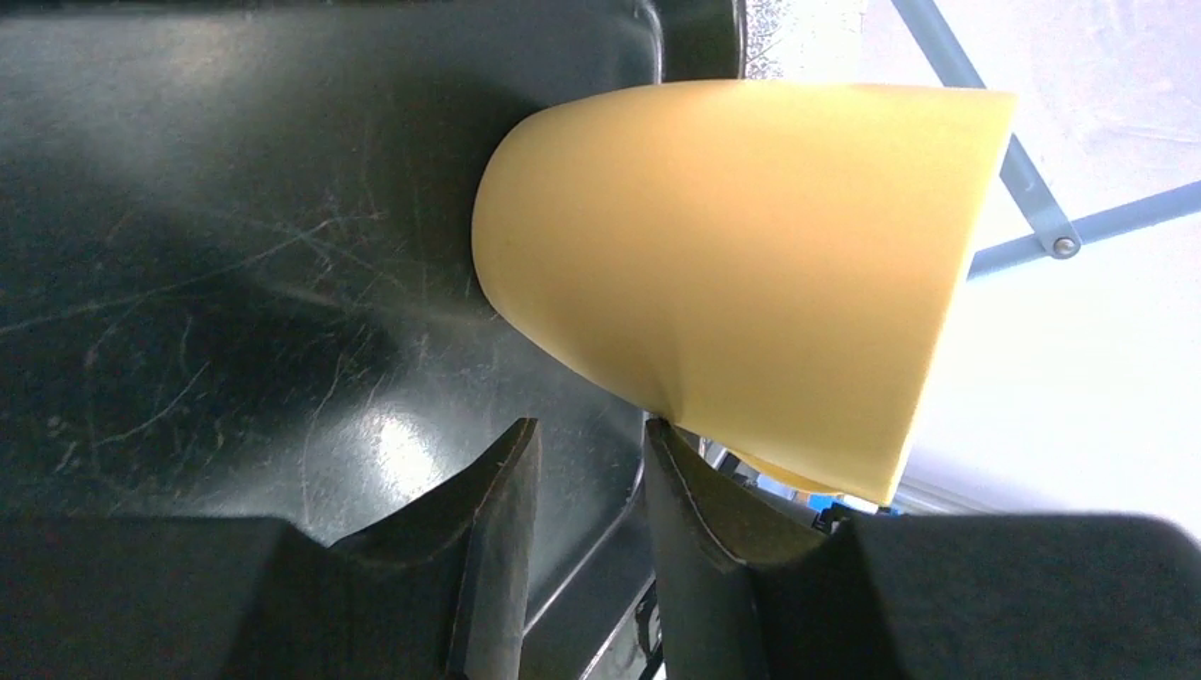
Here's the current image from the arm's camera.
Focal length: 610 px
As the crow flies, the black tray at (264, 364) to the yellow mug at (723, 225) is 8.6 cm.
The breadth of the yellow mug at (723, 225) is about 7.0 cm.
